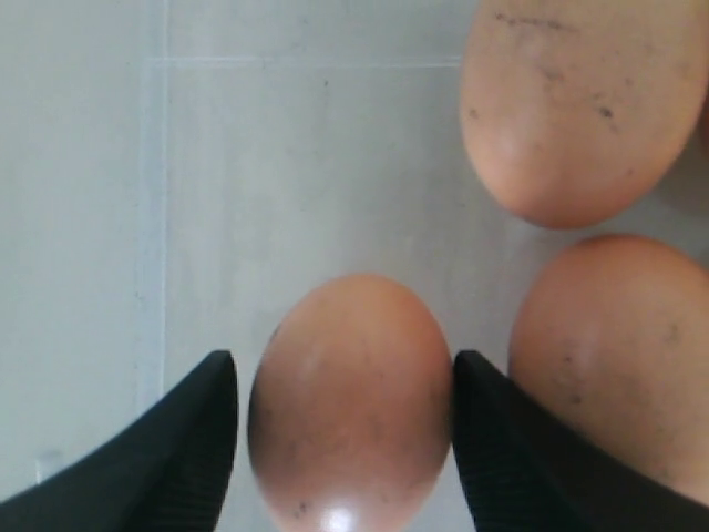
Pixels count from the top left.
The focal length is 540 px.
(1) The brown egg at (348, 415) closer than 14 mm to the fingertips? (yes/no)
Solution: No
